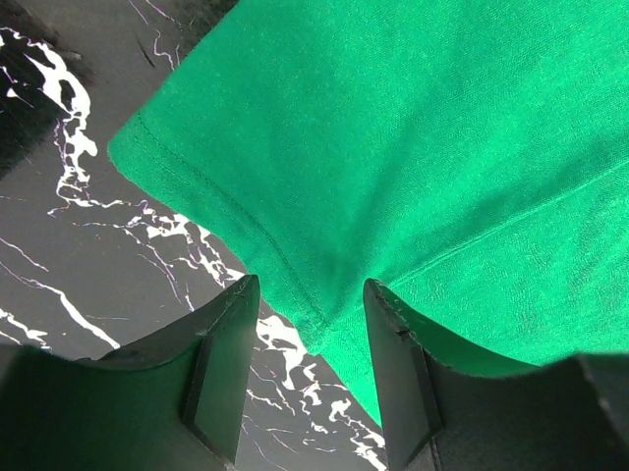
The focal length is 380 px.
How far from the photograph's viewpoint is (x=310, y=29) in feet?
0.405

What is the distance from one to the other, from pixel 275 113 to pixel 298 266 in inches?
2.59

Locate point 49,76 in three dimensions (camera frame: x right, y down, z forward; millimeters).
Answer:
(-102, -62, 145)

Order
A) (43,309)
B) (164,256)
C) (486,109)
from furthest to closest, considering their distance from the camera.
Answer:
1. (43,309)
2. (164,256)
3. (486,109)

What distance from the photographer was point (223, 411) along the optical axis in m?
0.097

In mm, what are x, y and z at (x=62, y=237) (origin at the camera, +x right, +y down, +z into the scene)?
(-123, -1, 183)

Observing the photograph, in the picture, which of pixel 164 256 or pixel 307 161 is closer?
pixel 307 161

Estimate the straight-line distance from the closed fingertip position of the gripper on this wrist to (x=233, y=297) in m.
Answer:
0.039

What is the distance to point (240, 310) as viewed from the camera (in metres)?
0.115

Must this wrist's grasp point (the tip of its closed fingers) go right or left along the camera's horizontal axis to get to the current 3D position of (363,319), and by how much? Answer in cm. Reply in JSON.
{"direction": "right", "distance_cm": 2.5}

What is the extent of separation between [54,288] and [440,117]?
20.7 centimetres

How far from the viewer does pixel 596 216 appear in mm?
151

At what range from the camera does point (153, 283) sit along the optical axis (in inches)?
7.58

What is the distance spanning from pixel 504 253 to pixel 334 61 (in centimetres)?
10.6

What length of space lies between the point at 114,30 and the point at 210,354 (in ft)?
0.399

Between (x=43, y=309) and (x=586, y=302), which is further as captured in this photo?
(x=43, y=309)

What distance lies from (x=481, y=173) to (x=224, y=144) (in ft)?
0.326

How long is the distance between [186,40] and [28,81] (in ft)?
0.220

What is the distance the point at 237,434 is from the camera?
0.116 m

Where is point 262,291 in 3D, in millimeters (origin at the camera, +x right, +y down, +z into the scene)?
(-25, 25, 178)

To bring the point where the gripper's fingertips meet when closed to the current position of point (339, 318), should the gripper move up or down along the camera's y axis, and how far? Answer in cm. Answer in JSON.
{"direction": "down", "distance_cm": 1.9}

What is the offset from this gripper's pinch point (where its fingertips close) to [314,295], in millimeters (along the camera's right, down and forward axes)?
(1, 7, 27)

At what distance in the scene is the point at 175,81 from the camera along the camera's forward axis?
13.3 cm

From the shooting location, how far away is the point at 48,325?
216 millimetres

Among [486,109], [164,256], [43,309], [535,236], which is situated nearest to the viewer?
[486,109]

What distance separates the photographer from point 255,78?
0.432 feet

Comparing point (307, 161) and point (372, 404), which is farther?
point (372, 404)
